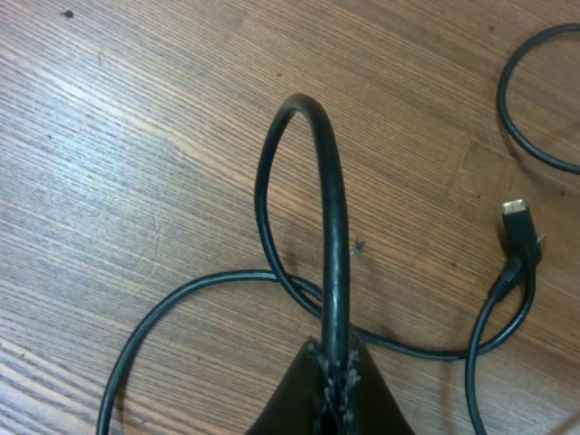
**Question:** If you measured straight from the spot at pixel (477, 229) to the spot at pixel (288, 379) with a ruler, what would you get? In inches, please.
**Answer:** around 8.7 in

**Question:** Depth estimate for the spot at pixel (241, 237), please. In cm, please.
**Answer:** around 24.5 cm

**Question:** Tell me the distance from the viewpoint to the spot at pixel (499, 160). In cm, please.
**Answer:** around 26.8 cm

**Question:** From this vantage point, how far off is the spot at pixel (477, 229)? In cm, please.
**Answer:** around 26.0 cm

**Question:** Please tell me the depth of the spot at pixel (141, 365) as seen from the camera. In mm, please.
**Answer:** around 232 mm

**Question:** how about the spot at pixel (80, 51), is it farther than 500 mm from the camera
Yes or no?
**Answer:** no

